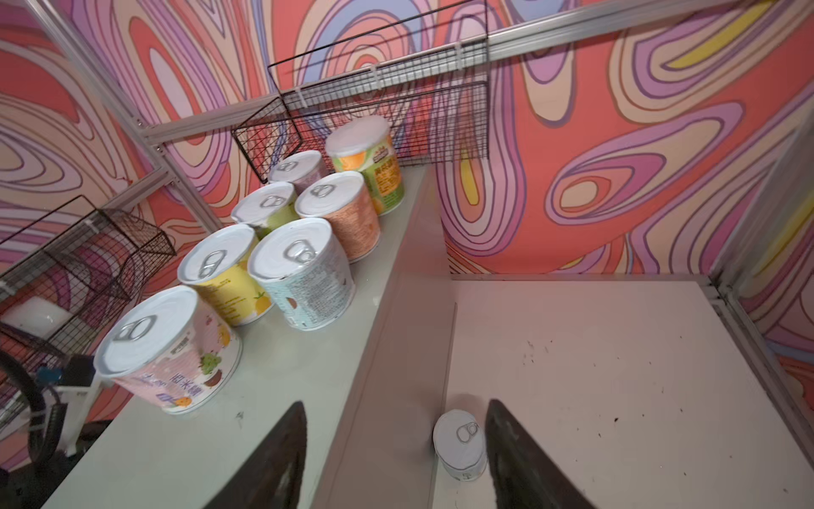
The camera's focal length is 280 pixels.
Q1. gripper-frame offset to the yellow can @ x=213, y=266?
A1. 0.158 m to the left; 0.039 m down; 0.167 m forward

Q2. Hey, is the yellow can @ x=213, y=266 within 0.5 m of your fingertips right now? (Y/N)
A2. Y

